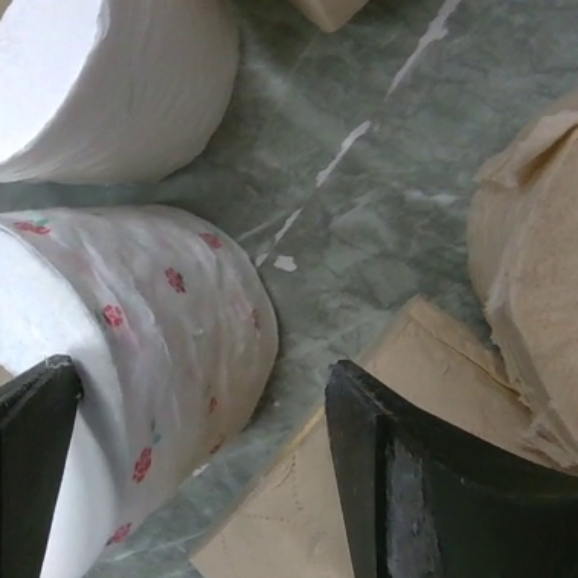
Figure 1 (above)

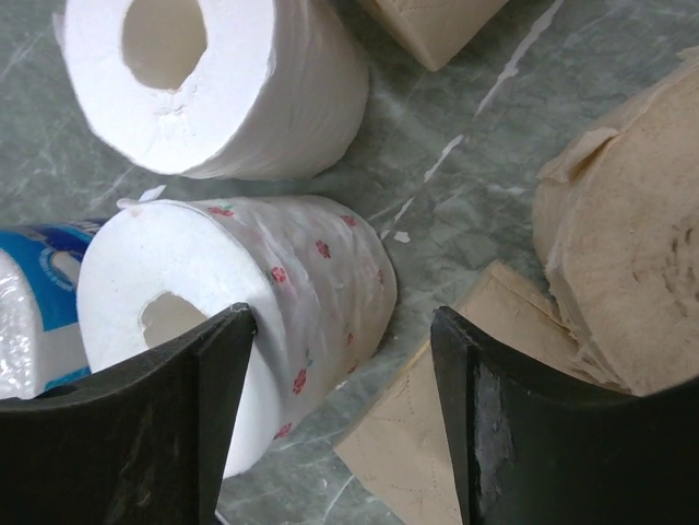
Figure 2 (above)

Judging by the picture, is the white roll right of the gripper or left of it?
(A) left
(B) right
(A)
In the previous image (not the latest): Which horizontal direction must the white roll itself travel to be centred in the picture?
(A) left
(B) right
(B)
